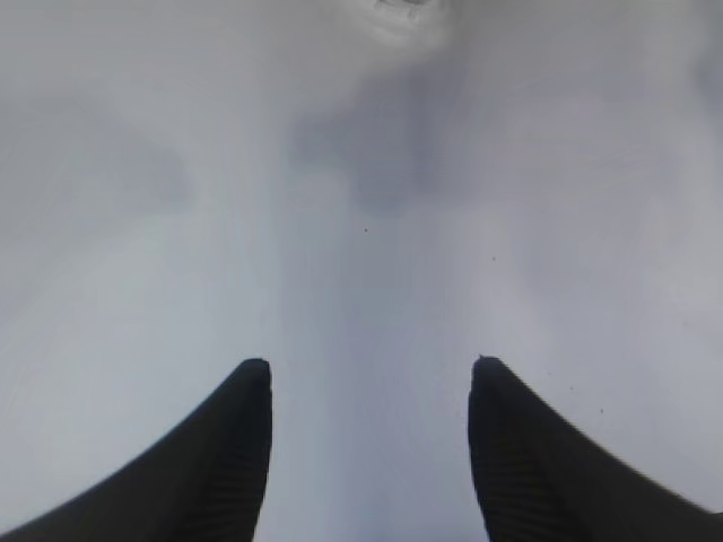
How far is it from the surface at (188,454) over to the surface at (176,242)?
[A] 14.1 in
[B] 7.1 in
B
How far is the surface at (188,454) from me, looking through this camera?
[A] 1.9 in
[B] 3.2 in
B
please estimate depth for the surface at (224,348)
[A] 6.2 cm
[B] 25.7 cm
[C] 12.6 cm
B
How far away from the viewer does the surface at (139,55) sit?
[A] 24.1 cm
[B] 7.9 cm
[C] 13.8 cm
A
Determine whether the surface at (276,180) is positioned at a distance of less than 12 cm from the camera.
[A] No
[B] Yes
A
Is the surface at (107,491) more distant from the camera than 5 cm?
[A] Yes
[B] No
A
